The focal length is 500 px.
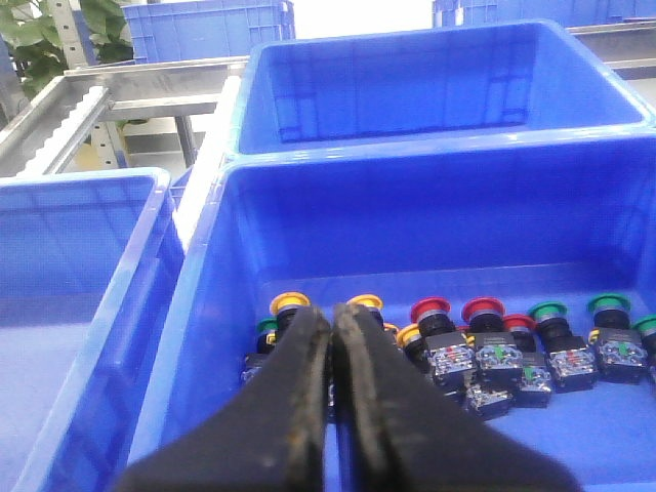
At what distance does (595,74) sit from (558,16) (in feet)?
3.153

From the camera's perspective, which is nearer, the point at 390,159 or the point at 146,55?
the point at 390,159

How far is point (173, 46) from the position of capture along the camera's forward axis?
1451mm

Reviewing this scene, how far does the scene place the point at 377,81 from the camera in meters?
0.759

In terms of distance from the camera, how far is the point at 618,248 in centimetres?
53.5

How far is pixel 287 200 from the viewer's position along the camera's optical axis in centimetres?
50.2

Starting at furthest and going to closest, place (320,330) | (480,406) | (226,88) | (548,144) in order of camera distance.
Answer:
(226,88)
(548,144)
(480,406)
(320,330)

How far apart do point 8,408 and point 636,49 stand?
124.3cm

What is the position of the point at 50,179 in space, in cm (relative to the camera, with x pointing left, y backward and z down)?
(27.0, -49.1, -4.2)

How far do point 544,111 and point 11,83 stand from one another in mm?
939

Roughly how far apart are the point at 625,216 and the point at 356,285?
0.932 feet

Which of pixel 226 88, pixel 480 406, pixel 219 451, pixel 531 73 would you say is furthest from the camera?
pixel 226 88

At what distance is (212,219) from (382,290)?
0.219 metres

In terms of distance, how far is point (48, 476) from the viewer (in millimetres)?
269

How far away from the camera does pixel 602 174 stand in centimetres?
48.5

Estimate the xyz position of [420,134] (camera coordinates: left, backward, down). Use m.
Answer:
(-0.146, -0.801, -0.141)

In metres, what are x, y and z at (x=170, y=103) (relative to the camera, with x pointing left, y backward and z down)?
(0.351, -1.121, -0.267)

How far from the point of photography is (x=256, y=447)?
0.215ft

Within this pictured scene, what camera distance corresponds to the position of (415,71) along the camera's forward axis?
74.7 centimetres

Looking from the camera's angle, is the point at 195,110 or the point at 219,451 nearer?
the point at 219,451

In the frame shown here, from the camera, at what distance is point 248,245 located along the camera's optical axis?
52.1cm

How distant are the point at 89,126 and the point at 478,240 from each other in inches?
32.83

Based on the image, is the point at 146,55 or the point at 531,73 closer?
the point at 531,73
